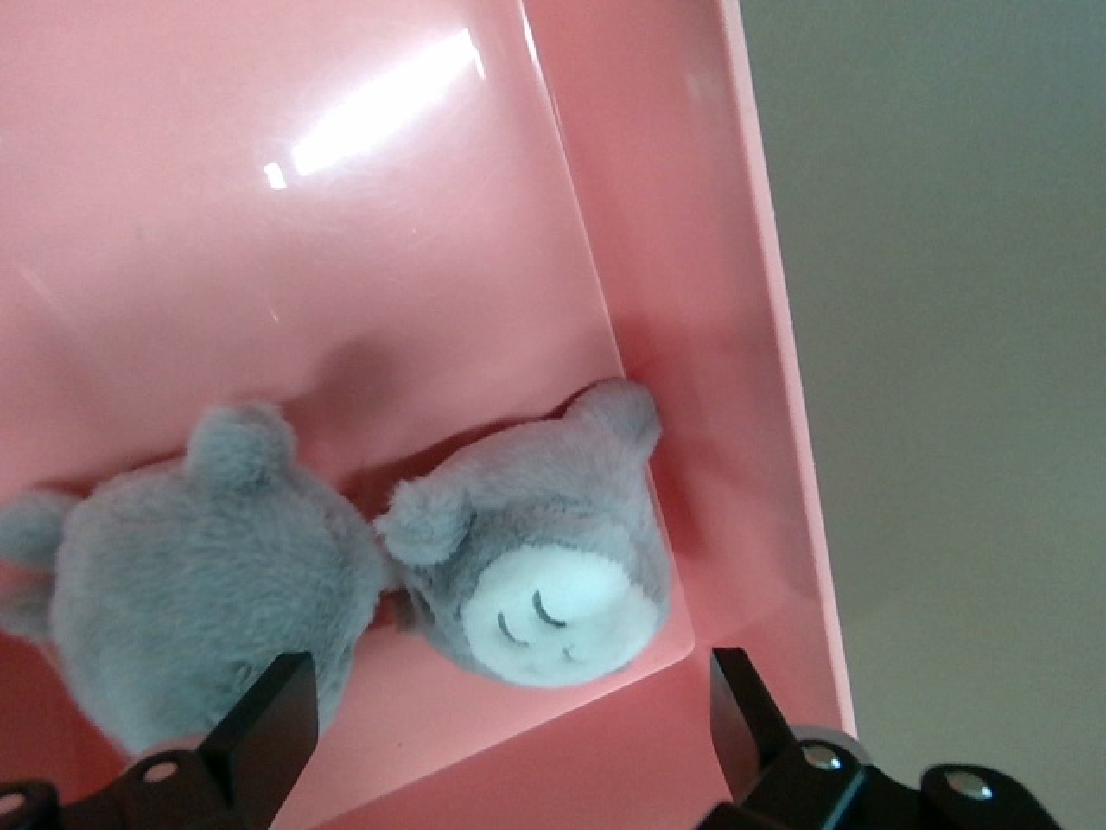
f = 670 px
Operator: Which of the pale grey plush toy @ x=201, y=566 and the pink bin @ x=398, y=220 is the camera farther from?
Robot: the pink bin
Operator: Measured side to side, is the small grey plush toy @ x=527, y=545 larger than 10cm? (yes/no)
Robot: no
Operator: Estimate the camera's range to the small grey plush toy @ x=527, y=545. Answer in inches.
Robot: 6.7in
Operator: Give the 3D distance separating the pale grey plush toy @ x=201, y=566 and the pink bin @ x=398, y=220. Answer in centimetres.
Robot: 11.2cm
